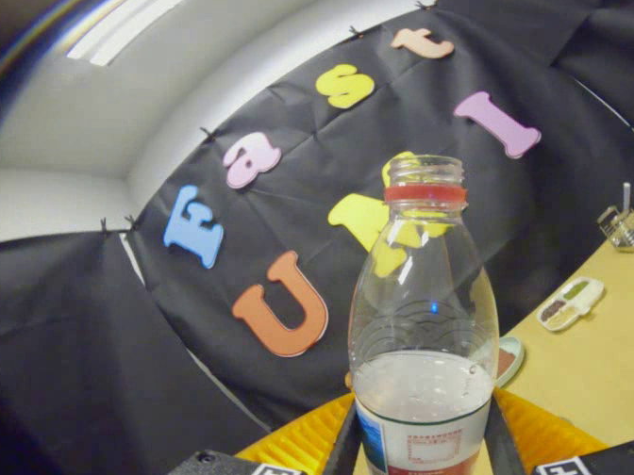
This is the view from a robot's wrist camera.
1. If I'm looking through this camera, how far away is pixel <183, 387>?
Somewhere near 0.860 metres.
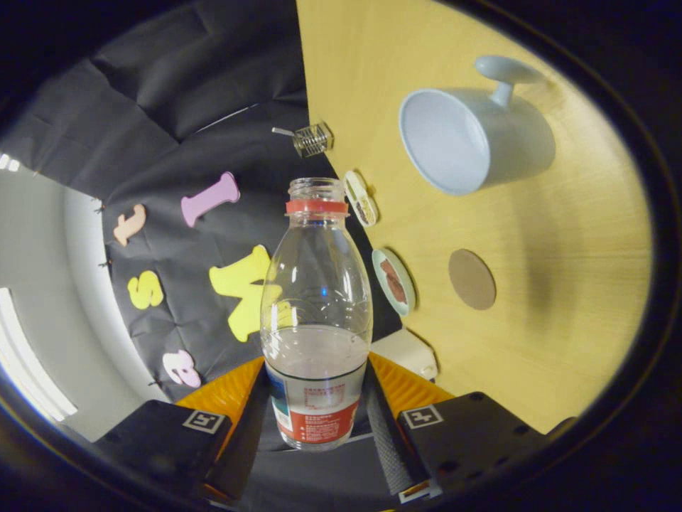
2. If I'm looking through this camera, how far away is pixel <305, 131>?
Somewhere near 0.549 metres.
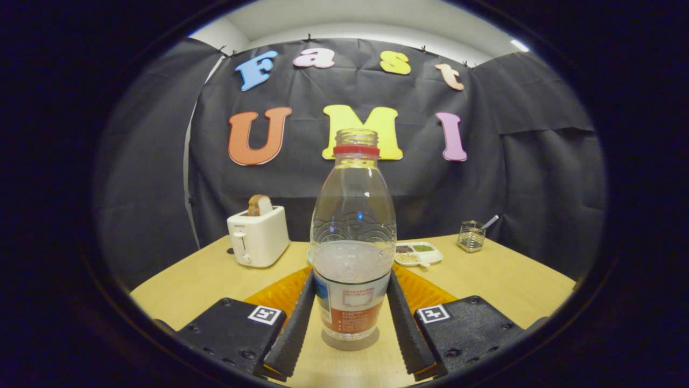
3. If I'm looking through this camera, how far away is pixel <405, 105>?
Somewhere near 0.725 metres.
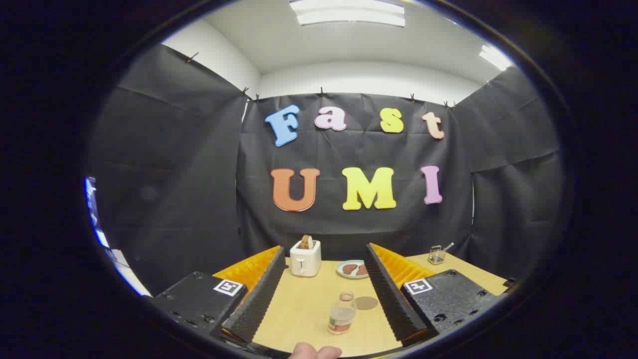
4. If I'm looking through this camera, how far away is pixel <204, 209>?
Somewhere near 0.752 metres.
